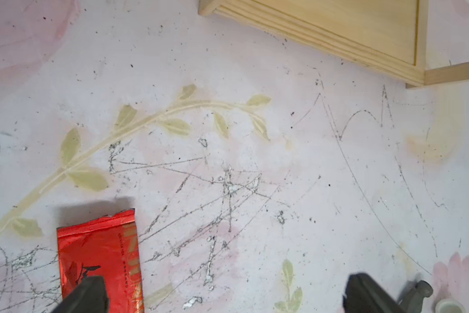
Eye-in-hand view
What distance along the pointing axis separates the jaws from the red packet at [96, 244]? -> roughly 0.099 m
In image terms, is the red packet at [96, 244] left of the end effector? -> yes
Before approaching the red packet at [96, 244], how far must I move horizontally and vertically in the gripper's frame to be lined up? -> left 0.094 m, down 0.089 m
